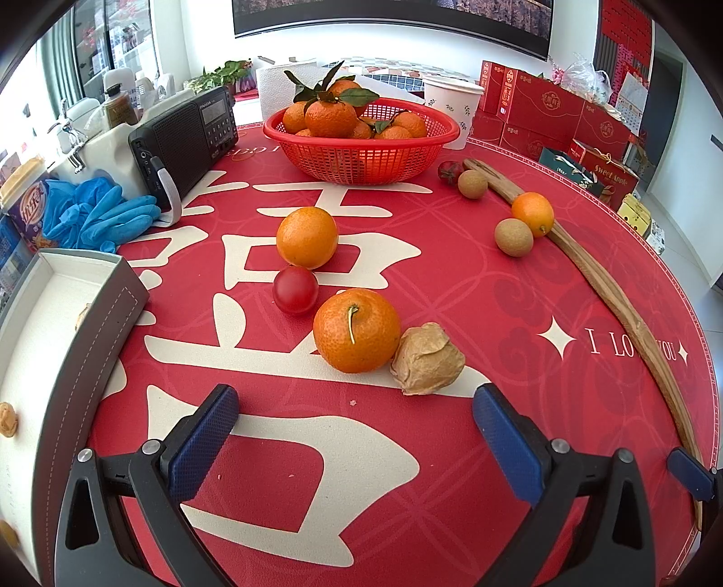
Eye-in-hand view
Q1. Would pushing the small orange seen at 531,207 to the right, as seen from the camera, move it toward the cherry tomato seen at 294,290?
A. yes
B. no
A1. B

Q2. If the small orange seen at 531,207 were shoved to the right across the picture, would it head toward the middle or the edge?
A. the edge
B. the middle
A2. A

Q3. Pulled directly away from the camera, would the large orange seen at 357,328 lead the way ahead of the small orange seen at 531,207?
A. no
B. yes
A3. A

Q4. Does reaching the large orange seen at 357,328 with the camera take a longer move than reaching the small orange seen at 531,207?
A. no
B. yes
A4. A

